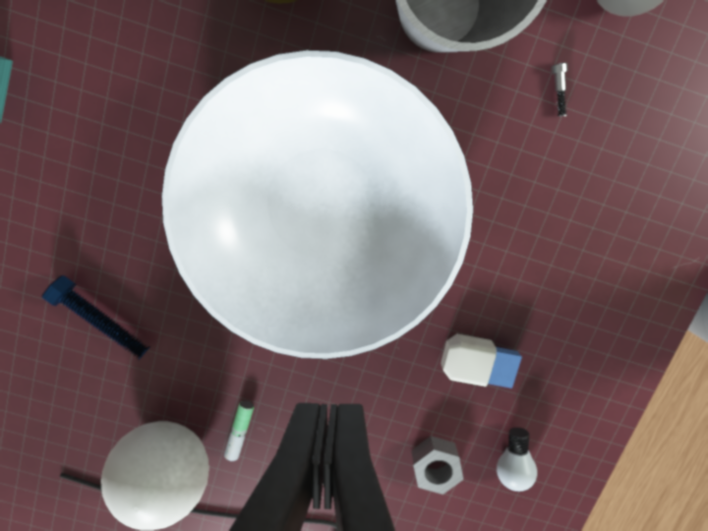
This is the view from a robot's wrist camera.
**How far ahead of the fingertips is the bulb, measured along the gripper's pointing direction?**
~17 cm

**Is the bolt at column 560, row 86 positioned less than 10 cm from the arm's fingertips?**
Nope

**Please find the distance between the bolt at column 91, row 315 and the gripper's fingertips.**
~25 cm

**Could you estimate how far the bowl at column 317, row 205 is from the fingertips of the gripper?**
~20 cm

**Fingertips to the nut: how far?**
~26 cm

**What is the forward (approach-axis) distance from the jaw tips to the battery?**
~18 cm

